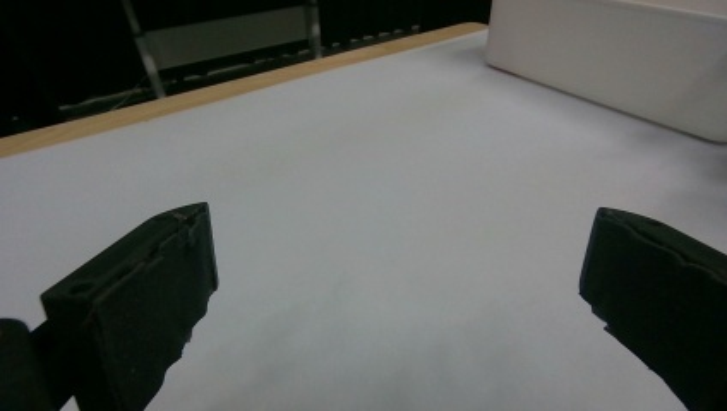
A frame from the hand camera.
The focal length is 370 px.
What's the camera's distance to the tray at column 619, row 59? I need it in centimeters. 34.3 centimetres.
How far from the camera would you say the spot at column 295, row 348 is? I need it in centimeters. 18.1 centimetres.
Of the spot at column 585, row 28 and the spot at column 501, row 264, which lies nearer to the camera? The spot at column 501, row 264.
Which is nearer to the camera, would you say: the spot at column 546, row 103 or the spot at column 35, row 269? The spot at column 35, row 269.
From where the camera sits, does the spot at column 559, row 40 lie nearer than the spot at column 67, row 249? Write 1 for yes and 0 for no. 0
